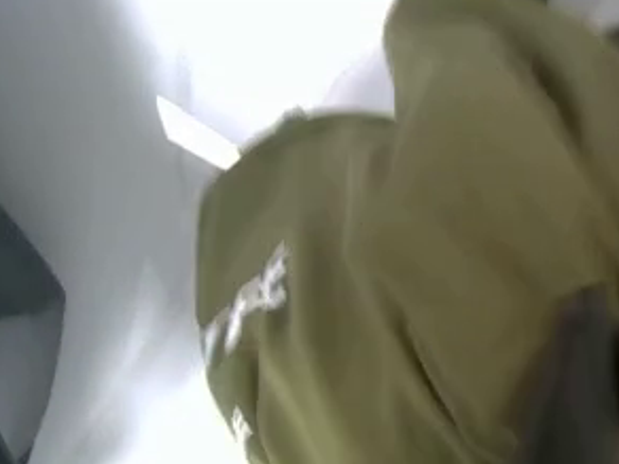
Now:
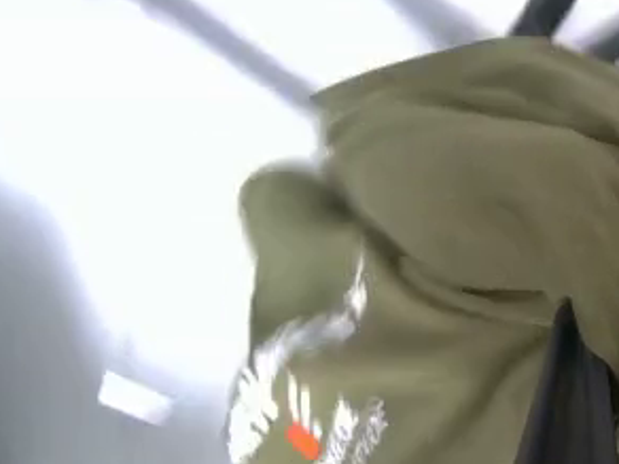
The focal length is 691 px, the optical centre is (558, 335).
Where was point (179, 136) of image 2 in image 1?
out of view
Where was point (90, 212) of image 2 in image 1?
out of view
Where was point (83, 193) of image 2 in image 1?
out of view
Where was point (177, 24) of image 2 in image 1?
out of view
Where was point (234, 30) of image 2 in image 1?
out of view
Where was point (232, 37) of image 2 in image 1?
out of view
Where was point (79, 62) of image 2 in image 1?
out of view
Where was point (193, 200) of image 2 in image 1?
out of view
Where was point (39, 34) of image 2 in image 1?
out of view
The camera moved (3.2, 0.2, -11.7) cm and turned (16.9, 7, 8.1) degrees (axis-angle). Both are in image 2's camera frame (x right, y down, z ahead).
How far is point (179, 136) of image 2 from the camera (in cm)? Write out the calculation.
Same point in image 1: out of view, so can't triangulate
Depth by eye ≈ 58.2 cm
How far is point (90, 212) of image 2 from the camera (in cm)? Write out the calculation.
Same point in image 1: out of view, so can't triangulate
Depth by eye ≈ 56.3 cm
